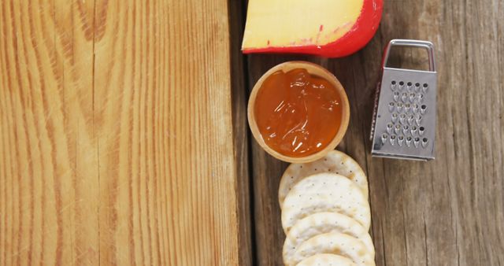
Give the depth of the grater handle relative to the camera. Give it in centimeters. Answer in JSON.
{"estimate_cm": 60.5}
How far back from the lens is the wooden bowl seen at x=313, y=72? Give it in centimeters. Answer in JSON.
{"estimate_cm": 59.4}
what is distance of the metal box grater to the camera
Give it in centimeters. Answer in JSON.
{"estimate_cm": 59.6}
camera to point x=273, y=203 distance pls
Give it in centimeters. Answer in JSON.
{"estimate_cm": 63.5}
I'm checking: the round cracker seen at x=325, y=200 further than 41 centimeters from the camera? Answer in JSON.
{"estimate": true}
